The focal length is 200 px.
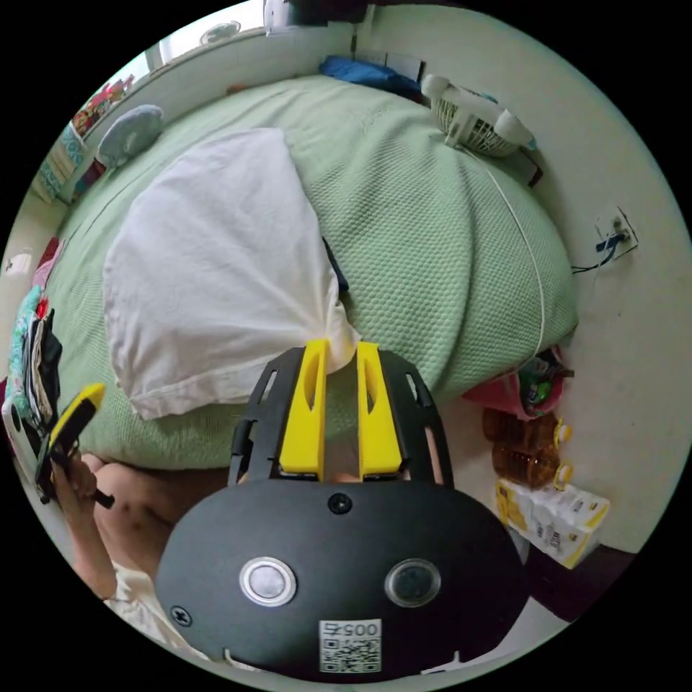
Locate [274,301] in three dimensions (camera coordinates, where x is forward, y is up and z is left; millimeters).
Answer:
(177, 44, 68)

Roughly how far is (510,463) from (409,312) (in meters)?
0.868

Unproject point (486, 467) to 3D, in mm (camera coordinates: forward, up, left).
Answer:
(669, -520, -609)

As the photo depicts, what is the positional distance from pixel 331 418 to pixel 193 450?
18.5 centimetres

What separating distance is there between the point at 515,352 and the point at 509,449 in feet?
2.165

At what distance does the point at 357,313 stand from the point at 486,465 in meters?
0.938

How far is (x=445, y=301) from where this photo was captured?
19.9 centimetres

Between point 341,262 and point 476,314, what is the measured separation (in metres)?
0.164

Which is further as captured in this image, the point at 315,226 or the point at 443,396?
the point at 443,396

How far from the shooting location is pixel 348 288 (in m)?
0.193

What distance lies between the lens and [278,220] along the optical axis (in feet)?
0.601

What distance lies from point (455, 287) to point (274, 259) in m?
0.194

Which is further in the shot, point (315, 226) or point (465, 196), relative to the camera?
point (465, 196)

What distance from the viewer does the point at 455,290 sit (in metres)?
0.199

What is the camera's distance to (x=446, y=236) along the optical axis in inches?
8.10

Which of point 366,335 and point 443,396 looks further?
point 443,396

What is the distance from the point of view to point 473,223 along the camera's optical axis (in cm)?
20.9

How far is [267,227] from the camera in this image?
183 mm

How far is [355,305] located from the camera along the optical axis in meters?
0.194

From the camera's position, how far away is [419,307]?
0.199 meters

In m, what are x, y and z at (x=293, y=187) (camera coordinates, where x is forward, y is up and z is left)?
(0.185, 0.188, 0.064)
